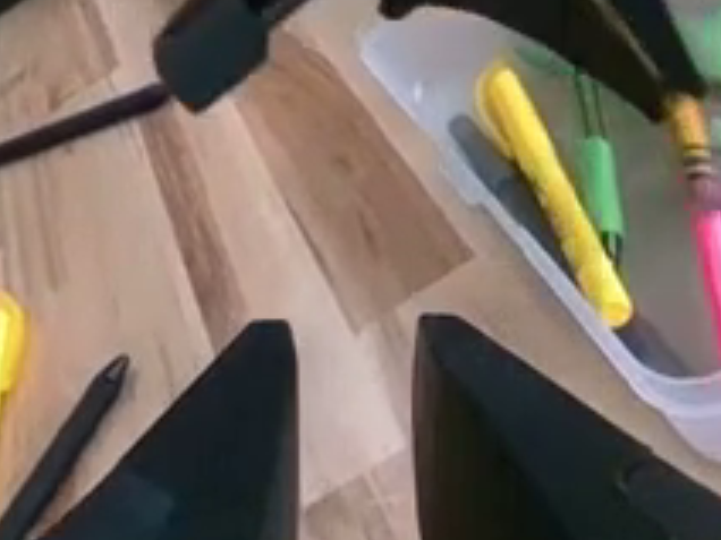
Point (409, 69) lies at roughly 39.3 cm from the camera.
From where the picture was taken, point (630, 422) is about 27.7 cm away.
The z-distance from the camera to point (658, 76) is 27.9 cm.
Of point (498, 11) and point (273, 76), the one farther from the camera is point (273, 76).
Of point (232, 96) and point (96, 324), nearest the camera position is point (96, 324).
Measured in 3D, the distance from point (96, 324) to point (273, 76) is 13.6 cm.
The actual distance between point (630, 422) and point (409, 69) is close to 16.6 cm.
